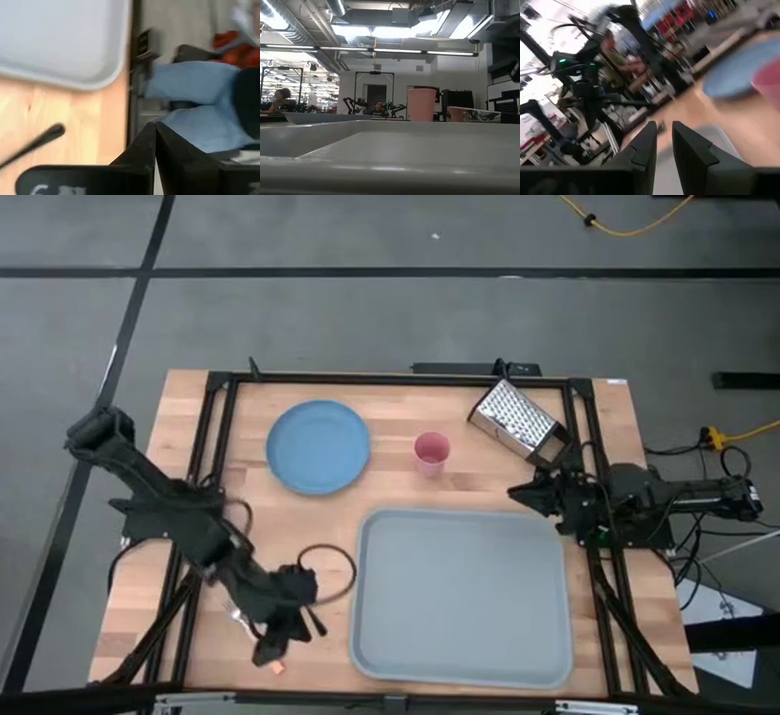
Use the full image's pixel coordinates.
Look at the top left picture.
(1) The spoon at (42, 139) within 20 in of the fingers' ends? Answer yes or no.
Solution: Yes.
